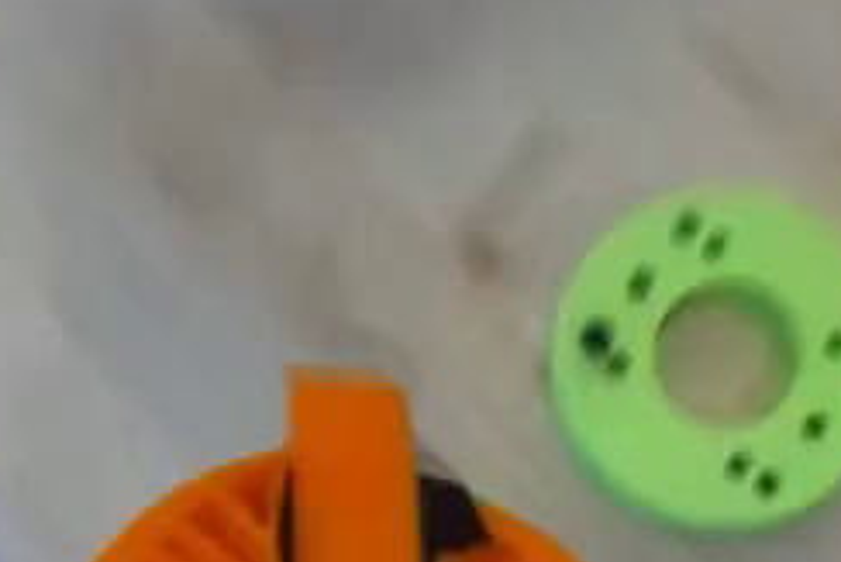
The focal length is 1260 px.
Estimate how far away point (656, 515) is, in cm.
32.6
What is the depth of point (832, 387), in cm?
32.2
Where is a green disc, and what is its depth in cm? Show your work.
Position in the image: (725, 243)
Endpoints: (723, 191), (723, 529)
Size in pixels = 529 - 191 = 338 px
Actual size ≈ 8.8 cm
Depth = focal length × actual size / size in pixels = 1260 × 8.8 / 338 = 32.8 cm
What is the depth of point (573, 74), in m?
0.353
